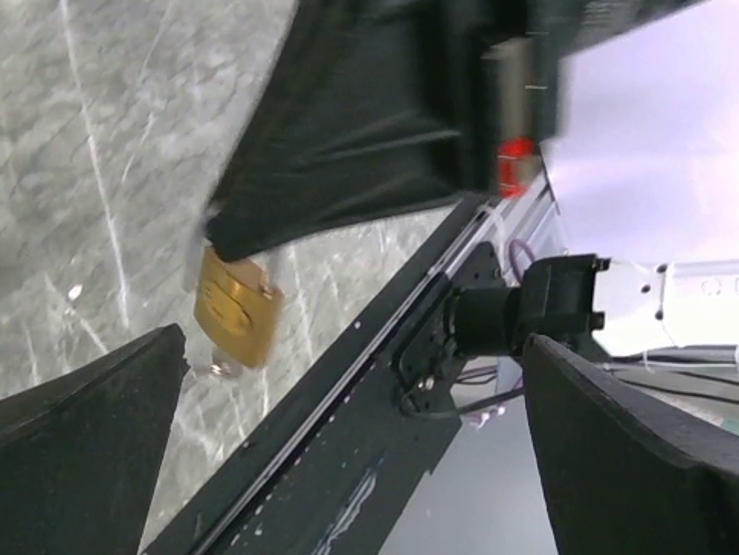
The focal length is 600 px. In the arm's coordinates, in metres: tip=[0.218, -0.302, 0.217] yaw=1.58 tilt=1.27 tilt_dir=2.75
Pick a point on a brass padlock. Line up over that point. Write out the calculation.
Brass padlock: at (237, 297)
Spot straight below the gripper: (20, 363)
Gap right in the image ≈ 0.006 m
Gap up in the image ≈ 0.018 m
Image right, in the arm's axes = (cos(yaw), sin(yaw)) = (cos(1.58), sin(1.58)) = (-0.009, 1.000)
Image up, in the arm's axes = (-sin(yaw), cos(yaw)) = (-1.000, -0.009)
Move = gap right · image right + gap up · image up = 0.006 · (-0.009, 1.000) + 0.018 · (-1.000, -0.009) = (-0.018, 0.006) m
Target = tip + move = (0.218, -0.302) + (-0.018, 0.006) = (0.200, -0.296) m
Distance to move = √((-0.018)² + 0.006²) = 0.019 m
Lined up before moving (within 0.02 m)? 0.019 < 0.02, so yes
